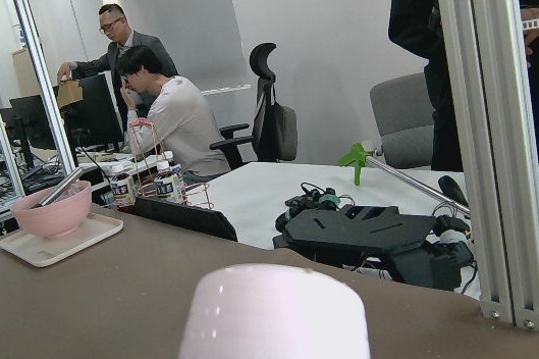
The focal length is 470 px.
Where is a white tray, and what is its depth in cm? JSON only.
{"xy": [42, 252], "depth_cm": 106.7}
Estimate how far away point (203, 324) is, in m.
0.126
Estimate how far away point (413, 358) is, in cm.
48.9
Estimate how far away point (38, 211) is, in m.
1.102
